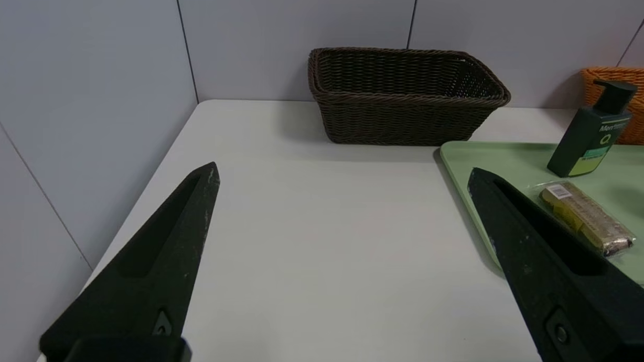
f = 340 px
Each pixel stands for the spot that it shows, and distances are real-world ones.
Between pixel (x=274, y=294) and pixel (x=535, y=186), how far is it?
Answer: It's about 39.2 cm.
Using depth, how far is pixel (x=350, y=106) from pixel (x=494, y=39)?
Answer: Approximately 33.7 cm.
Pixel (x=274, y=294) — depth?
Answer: About 33.1 cm from the camera.
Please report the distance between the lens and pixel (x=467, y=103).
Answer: It's roughly 47.4 cm from the lens.
